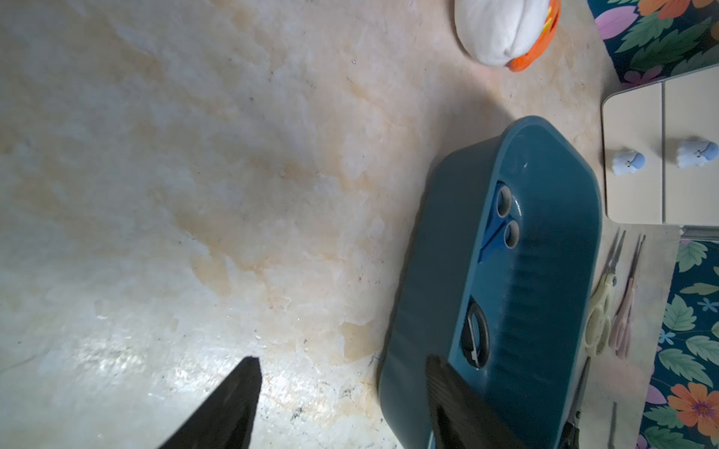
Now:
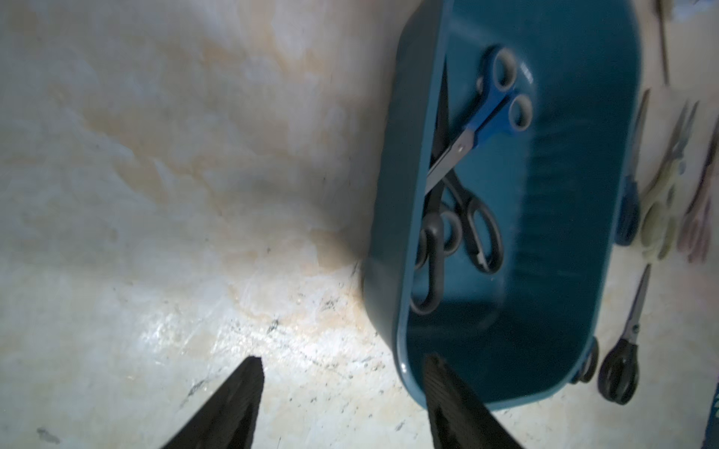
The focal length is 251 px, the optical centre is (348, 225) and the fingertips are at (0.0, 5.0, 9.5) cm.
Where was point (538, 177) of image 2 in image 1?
[520, 287]
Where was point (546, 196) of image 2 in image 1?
[525, 305]
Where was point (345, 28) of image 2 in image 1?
[393, 157]
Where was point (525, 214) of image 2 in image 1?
[507, 317]
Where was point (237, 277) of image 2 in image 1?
[274, 367]
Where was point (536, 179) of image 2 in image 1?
[518, 288]
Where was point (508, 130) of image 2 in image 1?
[502, 248]
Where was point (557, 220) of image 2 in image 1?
[533, 328]
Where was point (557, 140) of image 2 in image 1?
[538, 260]
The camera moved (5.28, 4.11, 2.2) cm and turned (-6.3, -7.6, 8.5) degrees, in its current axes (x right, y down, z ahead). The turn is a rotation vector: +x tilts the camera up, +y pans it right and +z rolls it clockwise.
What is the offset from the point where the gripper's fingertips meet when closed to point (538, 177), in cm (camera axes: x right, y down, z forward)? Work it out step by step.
Match in image 1: (520, 287)
Lens distortion: small, but non-square pixels can throw off triangulation
Depth ≈ 21.5 cm
Right of the camera ≈ 16.4 cm
Down from the camera ≈ -3.9 cm
Offset = (right, down, depth) − fingertips = (16.4, -3.9, 21.5) − (0.0, 5.0, 9.5) = (16.4, -8.9, 12.0) cm
Between the fingers? no
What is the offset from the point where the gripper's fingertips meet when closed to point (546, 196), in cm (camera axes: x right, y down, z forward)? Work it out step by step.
Match in image 1: (525, 305)
Lens distortion: small, but non-square pixels can throw off triangulation
Depth ≈ 20.9 cm
Right of the camera ≈ 16.5 cm
Down from the camera ≈ -2.2 cm
Offset = (right, down, depth) − fingertips = (16.5, -2.2, 20.9) − (0.0, 5.0, 9.5) = (16.5, -7.2, 11.4) cm
Between the fingers? no
